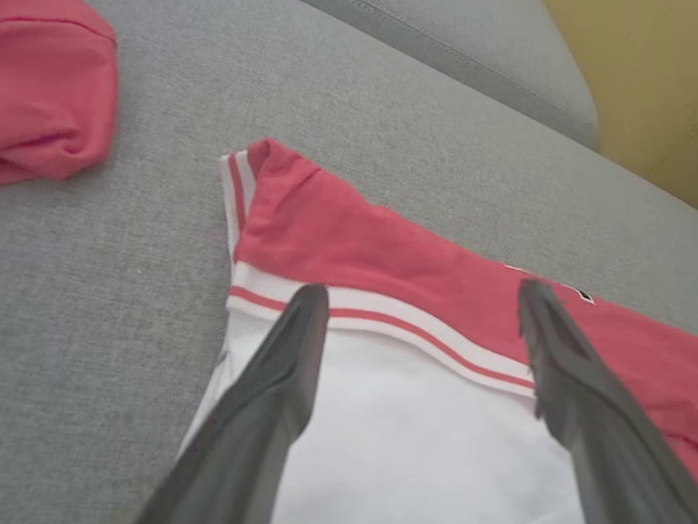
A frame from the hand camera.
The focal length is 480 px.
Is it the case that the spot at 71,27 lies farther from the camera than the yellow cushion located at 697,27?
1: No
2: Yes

1

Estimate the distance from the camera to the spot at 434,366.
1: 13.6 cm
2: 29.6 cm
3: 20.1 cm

3

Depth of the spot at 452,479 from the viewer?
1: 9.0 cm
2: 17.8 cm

2

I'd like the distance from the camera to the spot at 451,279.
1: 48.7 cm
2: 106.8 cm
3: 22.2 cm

3

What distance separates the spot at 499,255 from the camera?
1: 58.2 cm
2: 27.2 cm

2

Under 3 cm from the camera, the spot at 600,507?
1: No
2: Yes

1

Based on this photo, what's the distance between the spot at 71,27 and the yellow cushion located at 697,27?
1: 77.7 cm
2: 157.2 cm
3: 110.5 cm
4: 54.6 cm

1

